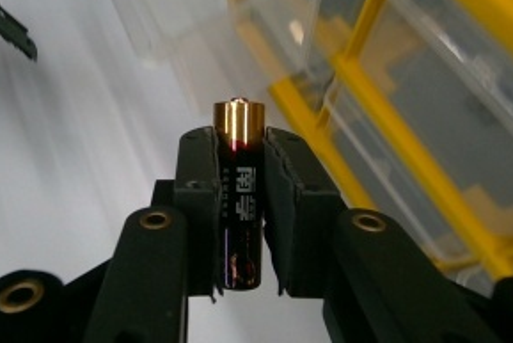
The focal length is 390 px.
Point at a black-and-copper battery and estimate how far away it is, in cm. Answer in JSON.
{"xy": [238, 114], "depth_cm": 10.1}
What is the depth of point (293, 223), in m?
0.072
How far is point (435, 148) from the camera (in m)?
0.187
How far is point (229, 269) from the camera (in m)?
0.095
